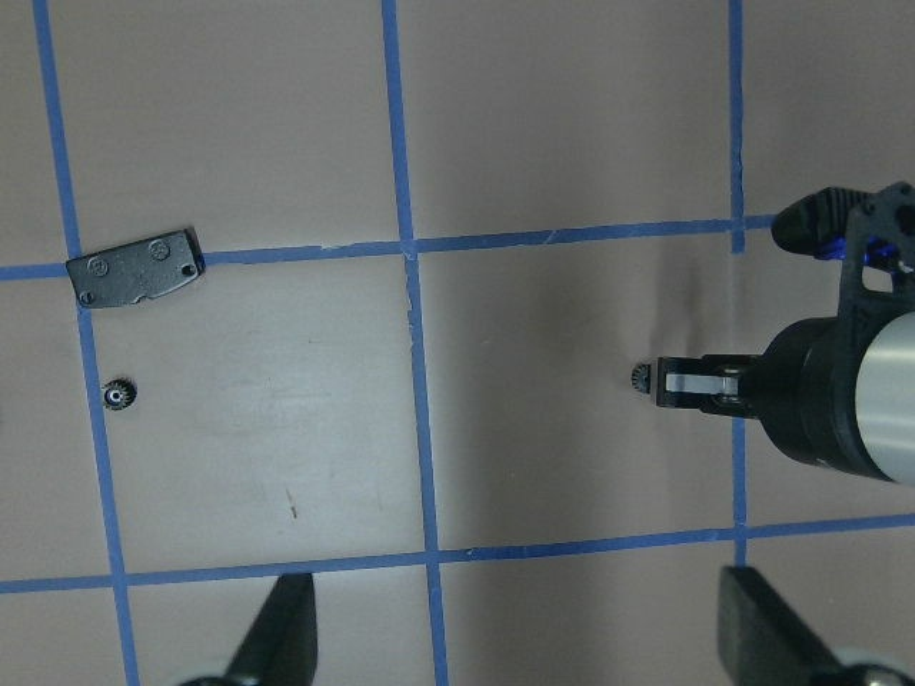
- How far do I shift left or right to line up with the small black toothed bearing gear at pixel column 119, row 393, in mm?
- left 263 millimetres
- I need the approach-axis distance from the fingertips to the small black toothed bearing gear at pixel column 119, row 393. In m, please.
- around 0.320 metres
